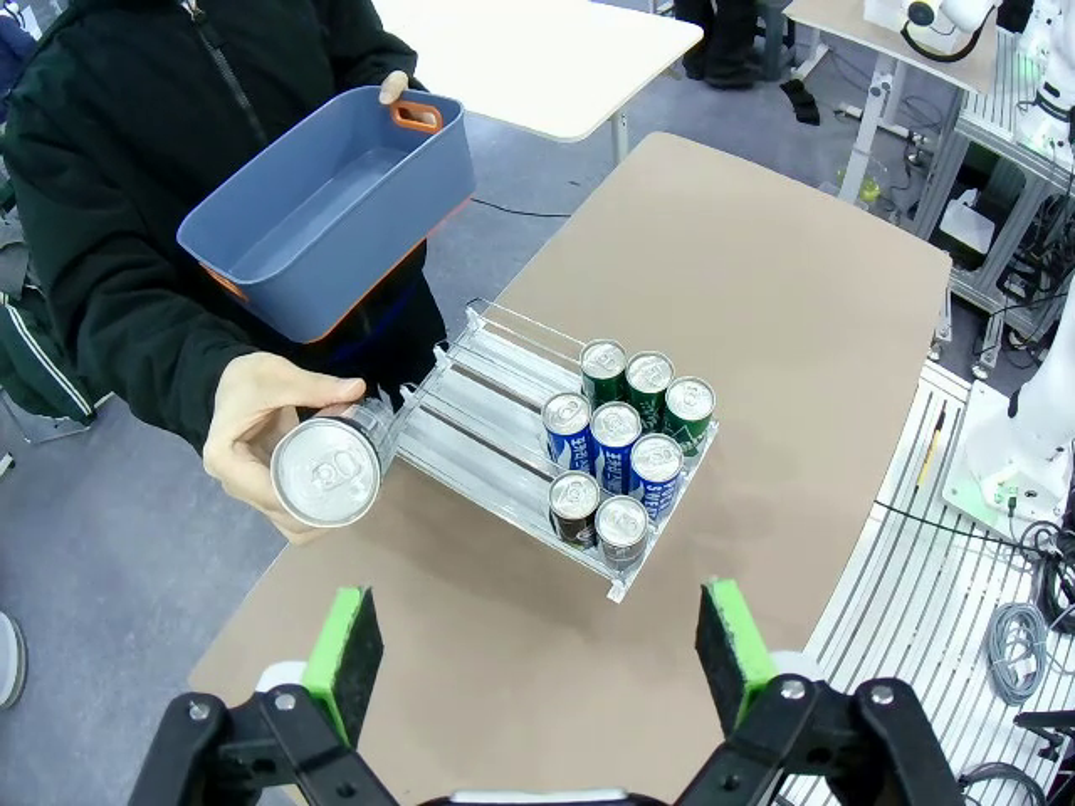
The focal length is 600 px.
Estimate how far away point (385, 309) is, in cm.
89.8
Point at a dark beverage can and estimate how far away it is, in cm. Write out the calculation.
Pixel: (602, 360)
Edge pixels: (582, 374), (624, 374)
Apparent size = 624 - 582 = 42 px
Actual size ~ 4.5 cm
Depth = focal length * actual size / apparent size = 600 * 4.5 / 42 = 64.3 cm
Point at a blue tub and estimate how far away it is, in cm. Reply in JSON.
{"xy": [345, 222], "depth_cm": 47.7}
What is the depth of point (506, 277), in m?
2.122
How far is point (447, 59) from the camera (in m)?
1.287
